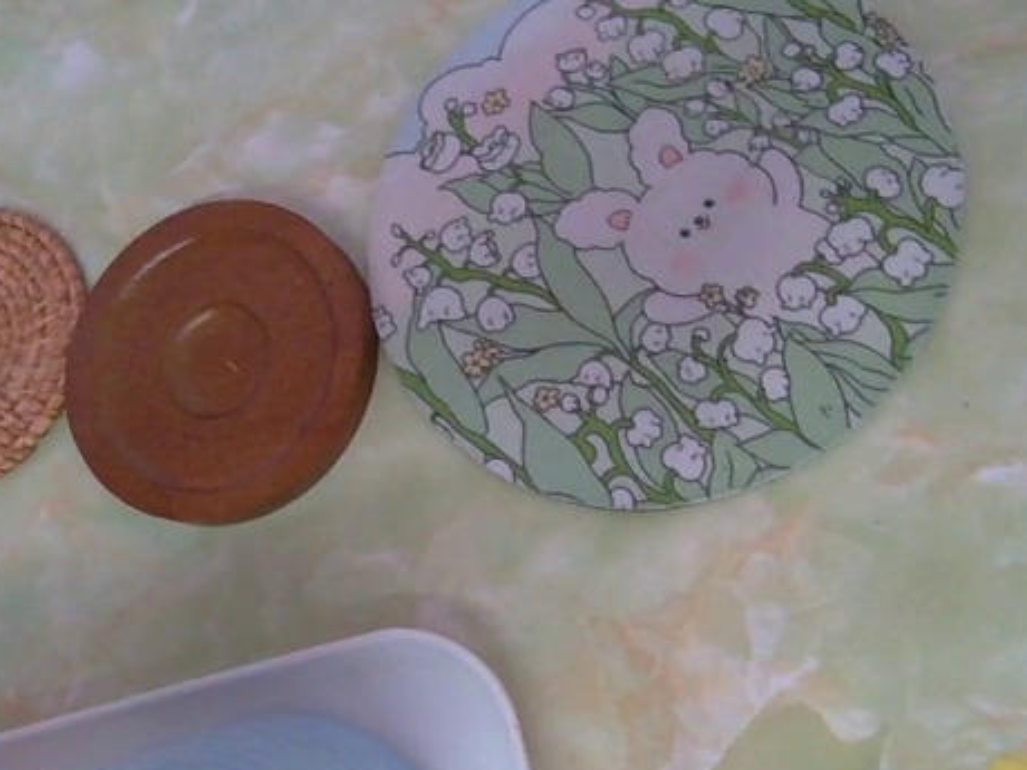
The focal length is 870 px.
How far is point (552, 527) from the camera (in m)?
0.256
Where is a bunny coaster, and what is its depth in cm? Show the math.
Location: (664, 231)
Edge pixels: (473, 455), (858, 0)
Span in pixels = sqrt((858 - 473)^2 + (455 - 0)^2) = 596 px
Actual span: about 18.0 cm
Distance from the camera = focal length * actual span / span in pixels = 870 * 18.0 / 596 = 26.3 cm
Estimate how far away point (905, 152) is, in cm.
24.8
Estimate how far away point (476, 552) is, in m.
0.260
